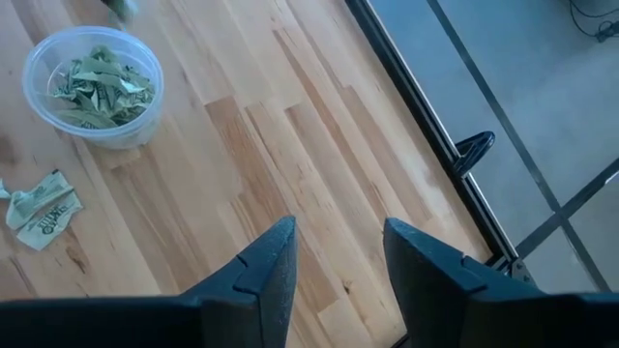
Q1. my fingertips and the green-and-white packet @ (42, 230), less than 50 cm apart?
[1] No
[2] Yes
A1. 2

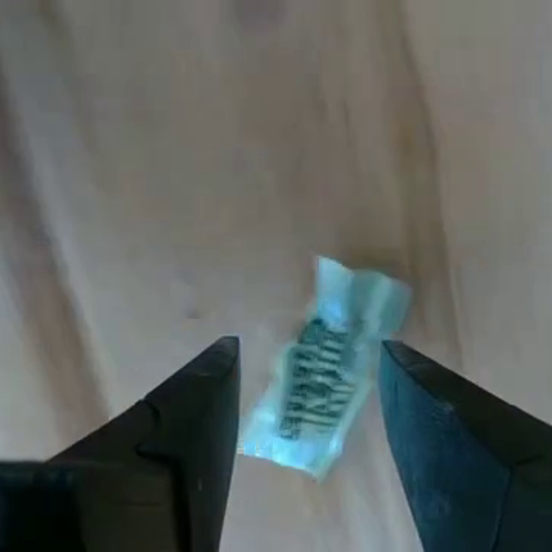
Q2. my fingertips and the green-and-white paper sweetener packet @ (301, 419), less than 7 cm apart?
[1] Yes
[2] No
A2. 1

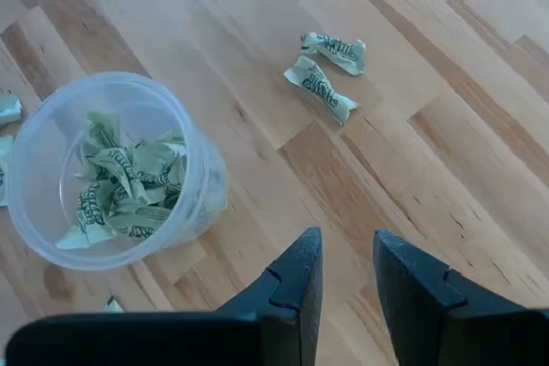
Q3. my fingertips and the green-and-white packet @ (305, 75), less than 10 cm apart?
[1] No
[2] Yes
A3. 1

